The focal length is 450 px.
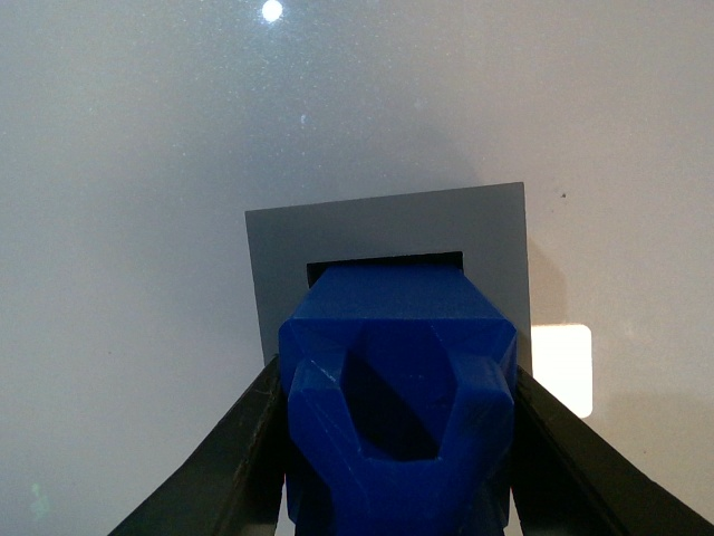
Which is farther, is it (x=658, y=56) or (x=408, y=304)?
(x=658, y=56)

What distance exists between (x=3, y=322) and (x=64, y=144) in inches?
4.37

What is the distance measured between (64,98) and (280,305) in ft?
0.62

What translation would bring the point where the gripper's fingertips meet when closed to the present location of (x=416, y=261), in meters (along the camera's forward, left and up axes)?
(0.039, -0.011, 0.026)

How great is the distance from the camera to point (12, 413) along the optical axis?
26.3 cm

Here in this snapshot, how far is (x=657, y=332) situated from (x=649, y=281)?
0.93 inches

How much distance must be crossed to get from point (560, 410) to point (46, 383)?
11.22 inches

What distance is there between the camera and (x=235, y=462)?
6.6 centimetres

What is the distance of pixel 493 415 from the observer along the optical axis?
0.232ft

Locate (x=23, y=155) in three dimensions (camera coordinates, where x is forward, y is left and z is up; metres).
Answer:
(0.241, 0.183, 0.064)

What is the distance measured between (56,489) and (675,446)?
33.9 centimetres

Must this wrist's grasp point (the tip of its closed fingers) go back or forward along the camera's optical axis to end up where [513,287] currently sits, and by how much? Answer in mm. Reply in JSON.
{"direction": "forward", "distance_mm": 32}

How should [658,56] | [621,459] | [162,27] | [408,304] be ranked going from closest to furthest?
[621,459] < [408,304] < [658,56] < [162,27]

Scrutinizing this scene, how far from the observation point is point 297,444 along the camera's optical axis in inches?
2.92

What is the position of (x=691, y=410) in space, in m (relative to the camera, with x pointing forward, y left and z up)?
(0.202, -0.154, -0.063)

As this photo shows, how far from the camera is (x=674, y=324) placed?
20.0cm

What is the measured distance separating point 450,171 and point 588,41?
3.13 inches

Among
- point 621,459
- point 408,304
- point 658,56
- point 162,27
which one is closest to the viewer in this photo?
point 621,459

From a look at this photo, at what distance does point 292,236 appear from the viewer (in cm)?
14.0

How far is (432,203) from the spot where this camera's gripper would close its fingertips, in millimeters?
56

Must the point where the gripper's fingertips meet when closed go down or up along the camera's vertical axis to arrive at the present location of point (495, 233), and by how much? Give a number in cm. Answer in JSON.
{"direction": "up", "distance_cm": 3.4}

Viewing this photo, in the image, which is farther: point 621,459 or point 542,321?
point 542,321

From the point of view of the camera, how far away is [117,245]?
0.784ft

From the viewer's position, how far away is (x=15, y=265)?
0.25 m

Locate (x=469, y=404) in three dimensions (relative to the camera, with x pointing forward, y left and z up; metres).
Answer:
(0.070, -0.018, -0.021)

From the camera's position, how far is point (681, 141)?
190 millimetres

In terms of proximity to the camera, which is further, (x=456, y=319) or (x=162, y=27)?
(x=162, y=27)
